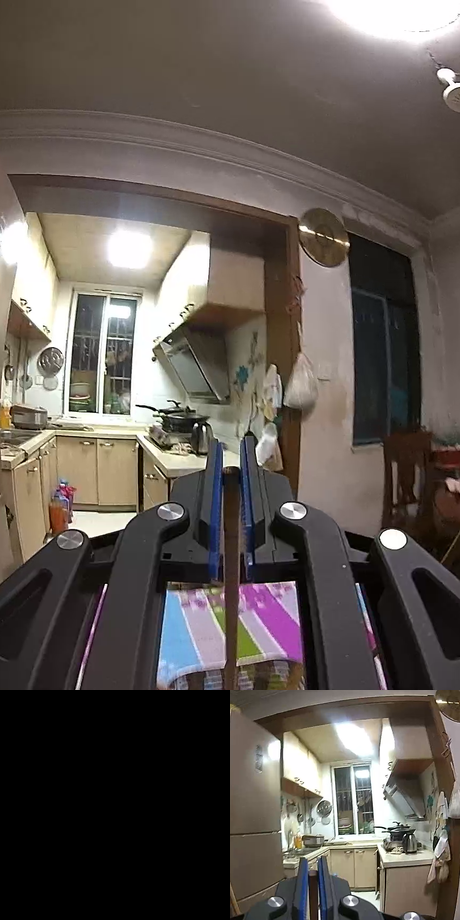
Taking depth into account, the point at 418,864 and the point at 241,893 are 1.37 m apart.
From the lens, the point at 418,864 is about 1.55 m away.
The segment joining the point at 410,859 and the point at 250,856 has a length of 1.30 m.
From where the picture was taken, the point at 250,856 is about 0.97 m away.
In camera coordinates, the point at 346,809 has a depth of 3.71 m.
